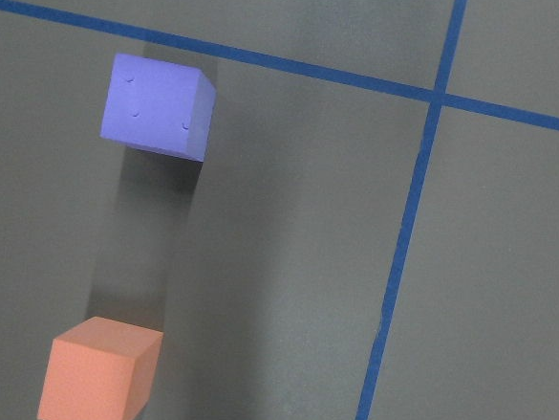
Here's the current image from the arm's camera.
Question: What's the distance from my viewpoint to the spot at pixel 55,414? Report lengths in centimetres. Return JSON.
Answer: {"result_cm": 31.3}

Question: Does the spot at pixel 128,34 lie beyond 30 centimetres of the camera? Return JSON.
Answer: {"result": true}

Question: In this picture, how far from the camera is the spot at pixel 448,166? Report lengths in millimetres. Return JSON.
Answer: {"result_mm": 366}

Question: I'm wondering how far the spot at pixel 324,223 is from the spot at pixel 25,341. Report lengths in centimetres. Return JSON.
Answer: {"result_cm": 27.5}

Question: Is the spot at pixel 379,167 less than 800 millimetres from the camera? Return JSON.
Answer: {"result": true}

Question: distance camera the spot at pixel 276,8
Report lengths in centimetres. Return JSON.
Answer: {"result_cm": 37.0}

